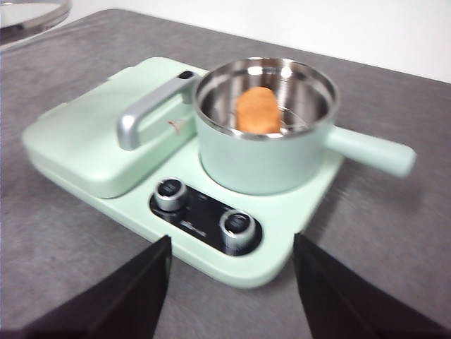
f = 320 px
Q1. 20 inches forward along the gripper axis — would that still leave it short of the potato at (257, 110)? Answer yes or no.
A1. no

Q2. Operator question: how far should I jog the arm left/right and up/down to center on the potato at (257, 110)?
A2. 1.1 inches right; 0.4 inches up

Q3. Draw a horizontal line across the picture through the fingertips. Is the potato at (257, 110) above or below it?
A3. above

